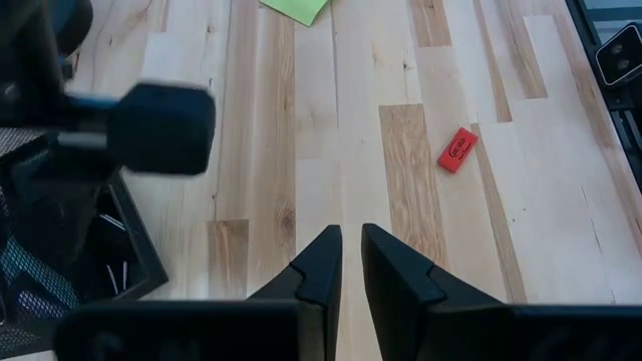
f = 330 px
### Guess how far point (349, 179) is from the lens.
roughly 0.312 m

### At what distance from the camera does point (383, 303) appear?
roughly 0.079 m

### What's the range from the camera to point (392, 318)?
roughly 0.074 m

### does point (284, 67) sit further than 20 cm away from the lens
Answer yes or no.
yes

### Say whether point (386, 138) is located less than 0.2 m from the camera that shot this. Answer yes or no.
no

